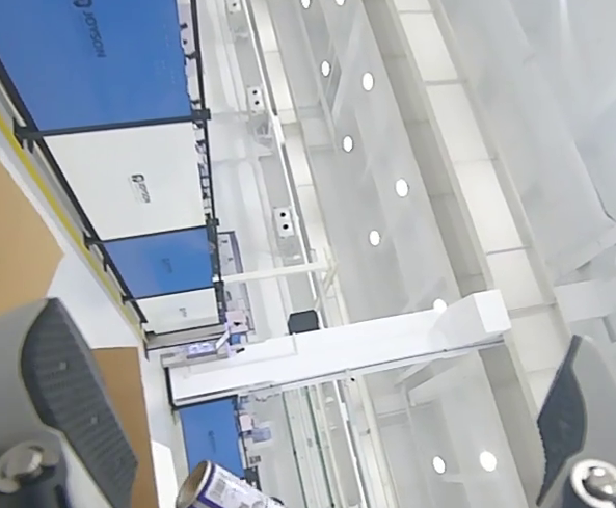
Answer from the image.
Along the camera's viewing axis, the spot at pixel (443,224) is 6.273 m out.
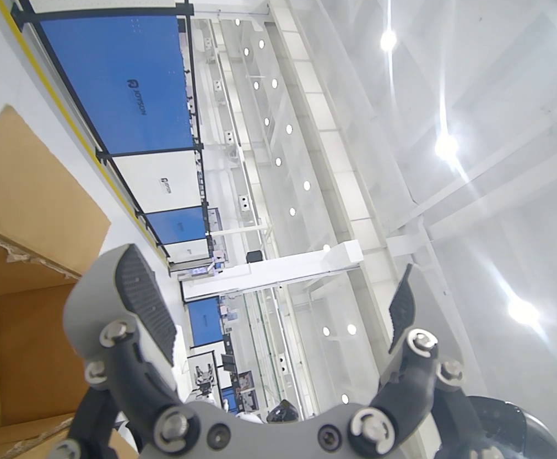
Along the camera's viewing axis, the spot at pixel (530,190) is 3.245 m out.
